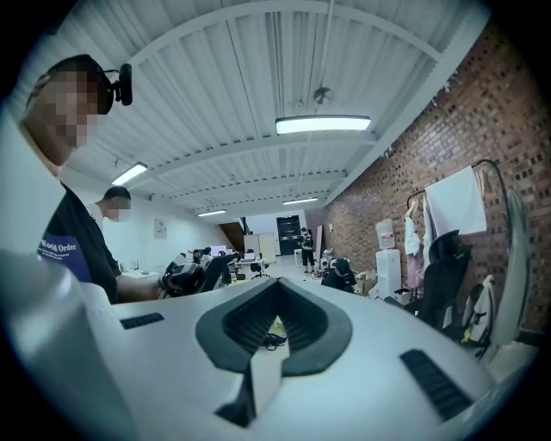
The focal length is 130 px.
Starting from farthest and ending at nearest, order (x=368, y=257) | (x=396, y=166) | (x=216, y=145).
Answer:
(x=368, y=257), (x=216, y=145), (x=396, y=166)

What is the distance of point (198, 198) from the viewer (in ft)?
11.495

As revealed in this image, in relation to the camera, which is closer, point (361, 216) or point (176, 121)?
point (176, 121)

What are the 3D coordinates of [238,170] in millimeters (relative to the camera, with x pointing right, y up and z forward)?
(-892, 1048, 2802)

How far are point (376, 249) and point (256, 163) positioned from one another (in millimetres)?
3084

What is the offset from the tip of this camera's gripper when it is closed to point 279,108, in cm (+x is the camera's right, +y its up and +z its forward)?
(2.1, 147.1, 133.3)

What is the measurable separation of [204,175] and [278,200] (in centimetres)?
285.7

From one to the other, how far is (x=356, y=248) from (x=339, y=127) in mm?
2906

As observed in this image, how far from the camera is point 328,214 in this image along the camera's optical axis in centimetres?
503.0

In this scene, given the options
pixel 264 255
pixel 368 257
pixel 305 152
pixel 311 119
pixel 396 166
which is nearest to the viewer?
pixel 311 119

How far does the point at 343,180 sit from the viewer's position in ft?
11.071

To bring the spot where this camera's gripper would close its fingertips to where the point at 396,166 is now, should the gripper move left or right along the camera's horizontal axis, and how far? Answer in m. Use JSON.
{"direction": "right", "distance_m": 1.819}

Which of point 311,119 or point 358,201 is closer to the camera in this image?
point 311,119

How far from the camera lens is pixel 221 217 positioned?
547.0 cm

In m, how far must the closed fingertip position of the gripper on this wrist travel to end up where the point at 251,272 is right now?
5.396

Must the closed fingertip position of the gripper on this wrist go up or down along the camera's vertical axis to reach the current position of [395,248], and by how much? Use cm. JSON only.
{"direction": "down", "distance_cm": 48.8}

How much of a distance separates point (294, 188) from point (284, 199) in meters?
0.802

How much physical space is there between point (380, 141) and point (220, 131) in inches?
103.15

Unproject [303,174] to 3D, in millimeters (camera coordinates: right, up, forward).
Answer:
(670, 1115, 3349)

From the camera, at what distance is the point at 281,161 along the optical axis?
2673 mm

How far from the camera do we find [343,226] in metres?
3.805

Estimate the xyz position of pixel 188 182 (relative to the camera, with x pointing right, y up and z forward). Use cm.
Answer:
(-229.6, 87.0, 288.7)

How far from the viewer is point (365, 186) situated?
2.451m

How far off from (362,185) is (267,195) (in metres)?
3.019

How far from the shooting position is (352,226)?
10.554 feet

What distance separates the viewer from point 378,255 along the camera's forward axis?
1.816m

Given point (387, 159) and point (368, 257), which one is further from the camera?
point (368, 257)
